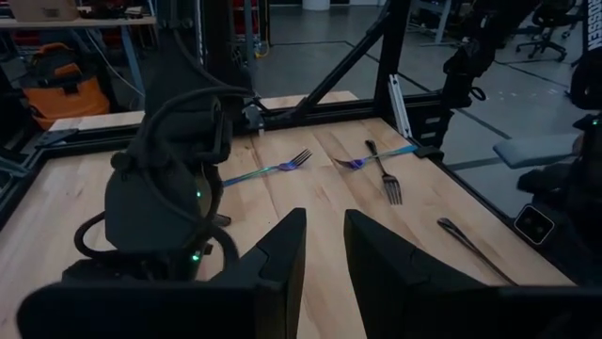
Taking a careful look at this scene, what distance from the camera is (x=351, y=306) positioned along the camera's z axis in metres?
0.355

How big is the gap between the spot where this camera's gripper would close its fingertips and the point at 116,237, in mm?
165

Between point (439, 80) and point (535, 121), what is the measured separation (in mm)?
1083

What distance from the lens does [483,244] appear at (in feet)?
1.435

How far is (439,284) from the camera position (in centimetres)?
5.7

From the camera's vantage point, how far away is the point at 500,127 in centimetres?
264.8

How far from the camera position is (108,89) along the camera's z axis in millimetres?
2375

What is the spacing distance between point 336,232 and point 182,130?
0.282m

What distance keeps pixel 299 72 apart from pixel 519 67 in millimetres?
3100

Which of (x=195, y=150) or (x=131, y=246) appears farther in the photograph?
(x=195, y=150)

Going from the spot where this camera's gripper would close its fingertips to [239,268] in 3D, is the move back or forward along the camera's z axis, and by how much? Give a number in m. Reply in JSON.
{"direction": "back", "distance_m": 0.046}

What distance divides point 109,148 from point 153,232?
1.653 feet

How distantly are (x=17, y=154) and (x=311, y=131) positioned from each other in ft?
7.691

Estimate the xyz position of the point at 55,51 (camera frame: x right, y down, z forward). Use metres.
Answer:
(-1.757, -0.858, 2.136)

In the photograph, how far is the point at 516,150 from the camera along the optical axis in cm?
71.5

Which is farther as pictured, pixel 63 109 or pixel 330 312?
pixel 63 109

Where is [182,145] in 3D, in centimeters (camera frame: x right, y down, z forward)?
(-9.6, -2.2, 24.3)

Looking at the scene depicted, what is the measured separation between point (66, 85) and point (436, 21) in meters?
5.230

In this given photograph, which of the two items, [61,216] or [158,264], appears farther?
[61,216]

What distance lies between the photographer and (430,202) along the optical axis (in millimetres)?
510

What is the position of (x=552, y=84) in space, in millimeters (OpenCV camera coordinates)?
(2986, -1053, 3602)

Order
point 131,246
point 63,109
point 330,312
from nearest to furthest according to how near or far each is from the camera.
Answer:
1. point 131,246
2. point 330,312
3. point 63,109

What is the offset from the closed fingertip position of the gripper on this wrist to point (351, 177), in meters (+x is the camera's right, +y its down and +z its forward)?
(0.079, -0.010, 0.452)

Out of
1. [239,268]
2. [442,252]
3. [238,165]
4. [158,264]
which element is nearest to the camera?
[239,268]

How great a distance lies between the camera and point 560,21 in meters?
4.208

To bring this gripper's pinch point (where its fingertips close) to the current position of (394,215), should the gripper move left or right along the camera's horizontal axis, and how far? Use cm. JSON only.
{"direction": "right", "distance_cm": 13.5}

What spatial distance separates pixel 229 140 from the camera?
281mm
